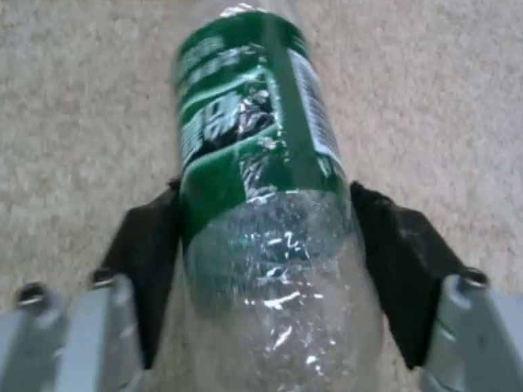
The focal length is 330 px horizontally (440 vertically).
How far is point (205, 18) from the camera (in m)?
0.12
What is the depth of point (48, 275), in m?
0.13
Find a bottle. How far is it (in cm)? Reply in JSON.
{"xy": [232, 84], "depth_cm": 11.2}
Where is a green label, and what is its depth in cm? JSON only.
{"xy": [257, 136], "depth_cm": 10.5}
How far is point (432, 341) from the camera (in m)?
0.09
